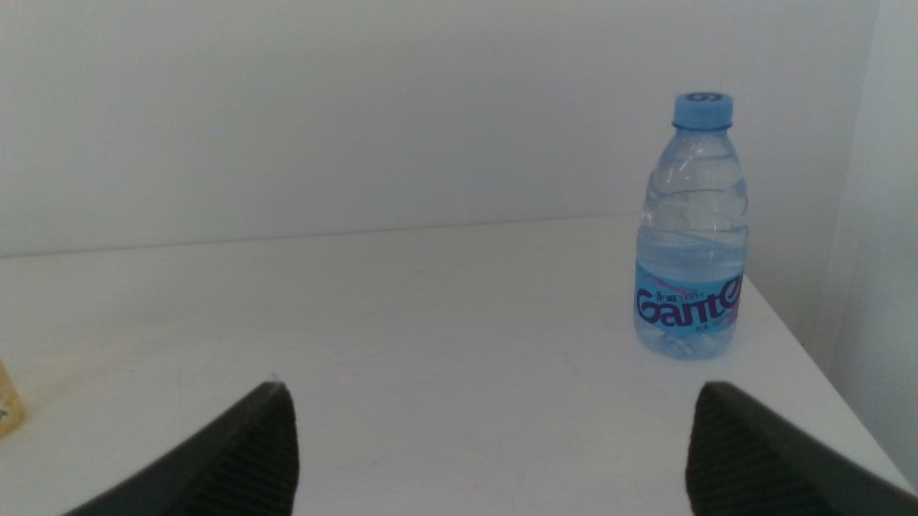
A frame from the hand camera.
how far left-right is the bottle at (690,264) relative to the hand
12.9 centimetres right
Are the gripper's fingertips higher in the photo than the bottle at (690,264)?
no
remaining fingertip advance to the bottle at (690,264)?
25.7 centimetres
